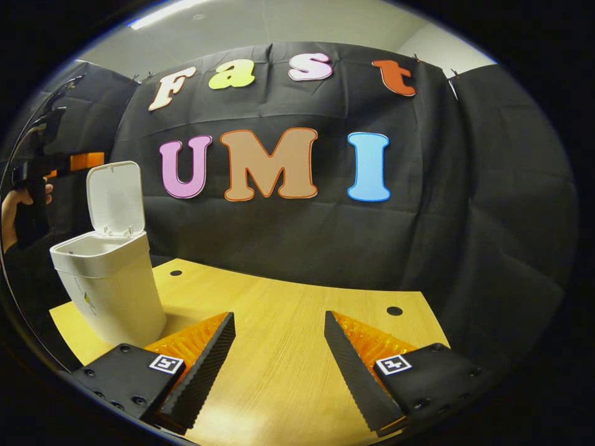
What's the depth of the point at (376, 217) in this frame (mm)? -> 657 mm
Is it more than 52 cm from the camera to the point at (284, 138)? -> Yes
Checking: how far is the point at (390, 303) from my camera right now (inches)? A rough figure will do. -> 20 in
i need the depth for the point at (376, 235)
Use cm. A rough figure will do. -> 66 cm
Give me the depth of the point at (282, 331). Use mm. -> 391 mm
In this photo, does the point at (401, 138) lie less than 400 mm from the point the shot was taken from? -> No
